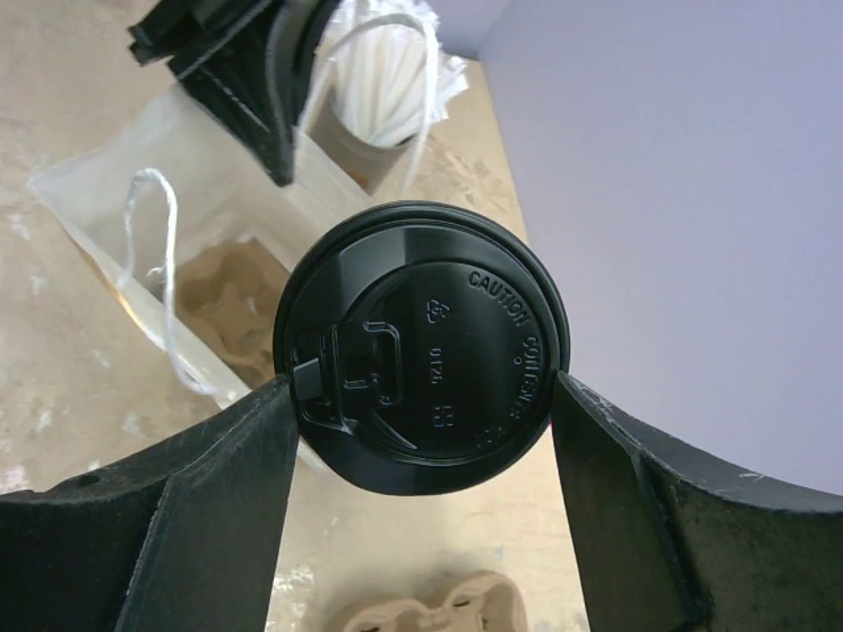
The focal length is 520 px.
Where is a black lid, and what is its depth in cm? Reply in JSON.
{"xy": [423, 345], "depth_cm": 14.2}
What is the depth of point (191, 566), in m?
0.079
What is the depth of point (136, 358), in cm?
51.4
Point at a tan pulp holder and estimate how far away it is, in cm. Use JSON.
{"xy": [484, 602], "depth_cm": 56.8}
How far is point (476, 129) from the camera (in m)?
0.844
